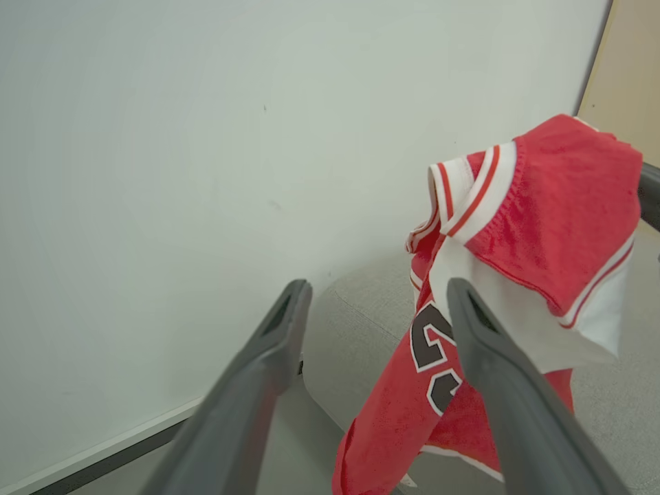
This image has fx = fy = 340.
For the spot at (x=603, y=355) and the spot at (x=348, y=23), whose distance to the camera is larger?
A: the spot at (x=603, y=355)
B: the spot at (x=348, y=23)
-> B
Is the distance from the camera to the jersey near (x=548, y=219) greater than the distance to the spot at (x=629, y=445)?
A: No
B: Yes
-> A
Quick one: depth of the spot at (x=188, y=113)?
A: 4.5 inches
B: 19.7 inches
C: 12.1 inches
D: 7.4 inches
-> B
How far back from the lens is the spot at (x=205, y=377)?
A: 13.0 inches
B: 26.5 inches
-> B
What's the depth to the spot at (x=432, y=355)?
A: 10.0 inches
B: 6.9 inches
-> B
How far is the spot at (x=36, y=122) from me, looking through this camera?
A: 30.0 inches
B: 104.6 inches
C: 16.1 inches
D: 56.1 inches
-> C
I need the actual distance from the spot at (x=432, y=355) to the jersey near (x=548, y=219), not the on-screen one.
A: 3.7 inches
B: 2.6 inches
-> A
